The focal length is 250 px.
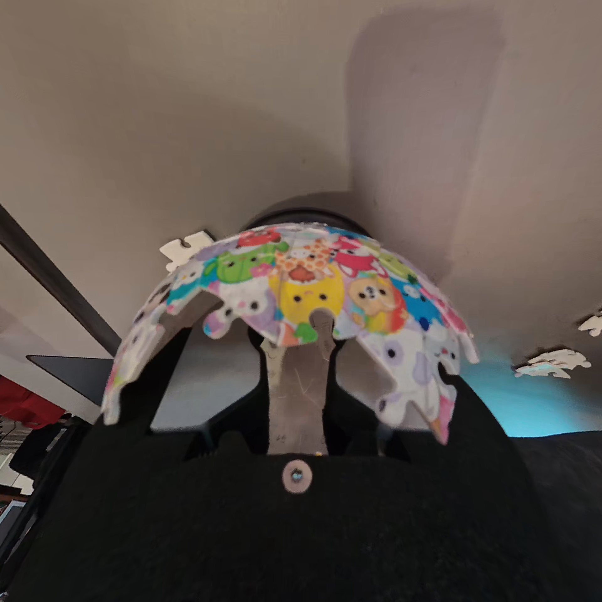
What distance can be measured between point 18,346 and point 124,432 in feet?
0.928

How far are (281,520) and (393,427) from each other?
32 mm

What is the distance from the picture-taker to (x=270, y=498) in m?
0.046

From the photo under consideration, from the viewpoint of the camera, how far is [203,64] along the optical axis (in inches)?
3.44

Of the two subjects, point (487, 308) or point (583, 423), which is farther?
point (583, 423)

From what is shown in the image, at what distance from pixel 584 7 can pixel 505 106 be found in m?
0.025

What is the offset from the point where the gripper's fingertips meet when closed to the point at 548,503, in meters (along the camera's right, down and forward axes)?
(0.198, 0.170, 0.058)

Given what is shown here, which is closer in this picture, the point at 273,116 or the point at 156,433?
the point at 156,433

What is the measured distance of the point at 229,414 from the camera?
6.5 centimetres

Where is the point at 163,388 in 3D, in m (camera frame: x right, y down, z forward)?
(-0.039, 0.024, 0.071)

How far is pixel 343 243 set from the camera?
0.235ft

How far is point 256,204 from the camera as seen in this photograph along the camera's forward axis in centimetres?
12.4

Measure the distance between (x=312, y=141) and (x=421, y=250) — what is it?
0.079 m

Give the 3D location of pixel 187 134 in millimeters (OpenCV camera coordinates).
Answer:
(-46, -68, 103)

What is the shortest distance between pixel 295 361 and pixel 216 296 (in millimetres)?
112

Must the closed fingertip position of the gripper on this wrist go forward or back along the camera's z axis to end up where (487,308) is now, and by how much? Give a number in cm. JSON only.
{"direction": "forward", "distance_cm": 2.6}

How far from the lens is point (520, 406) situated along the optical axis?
279 mm

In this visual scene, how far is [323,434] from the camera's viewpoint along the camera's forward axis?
13.9 centimetres

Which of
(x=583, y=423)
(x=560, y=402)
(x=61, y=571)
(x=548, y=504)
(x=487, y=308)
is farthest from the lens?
(x=583, y=423)

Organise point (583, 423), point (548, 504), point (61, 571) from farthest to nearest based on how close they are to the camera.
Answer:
point (583, 423) > point (548, 504) > point (61, 571)

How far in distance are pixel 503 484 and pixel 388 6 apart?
129mm

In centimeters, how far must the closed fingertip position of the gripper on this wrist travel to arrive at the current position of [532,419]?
36.0

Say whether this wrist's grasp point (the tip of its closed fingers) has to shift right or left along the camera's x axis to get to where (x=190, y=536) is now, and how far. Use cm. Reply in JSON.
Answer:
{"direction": "left", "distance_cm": 1.7}

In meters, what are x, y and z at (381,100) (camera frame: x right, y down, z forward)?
(0.029, -0.073, 0.092)

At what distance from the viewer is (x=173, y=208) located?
0.417 feet

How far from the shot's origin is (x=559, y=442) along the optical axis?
0.242 m

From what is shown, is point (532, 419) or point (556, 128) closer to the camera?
point (556, 128)
